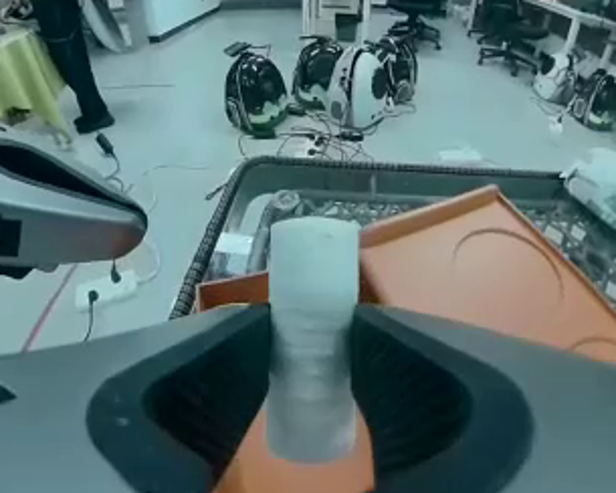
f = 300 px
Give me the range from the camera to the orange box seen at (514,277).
I'd estimate 19.2 cm.
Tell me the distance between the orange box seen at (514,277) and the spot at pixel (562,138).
roughly 213.6 cm
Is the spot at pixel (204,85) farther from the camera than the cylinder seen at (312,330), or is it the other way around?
The spot at pixel (204,85) is the farther one.
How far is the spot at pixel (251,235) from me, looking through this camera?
32.8 cm.
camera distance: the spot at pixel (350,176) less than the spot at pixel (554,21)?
Yes
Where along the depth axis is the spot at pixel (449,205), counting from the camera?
21.9 cm or so.
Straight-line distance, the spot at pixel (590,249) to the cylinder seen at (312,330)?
Straight line: 38.4 cm.
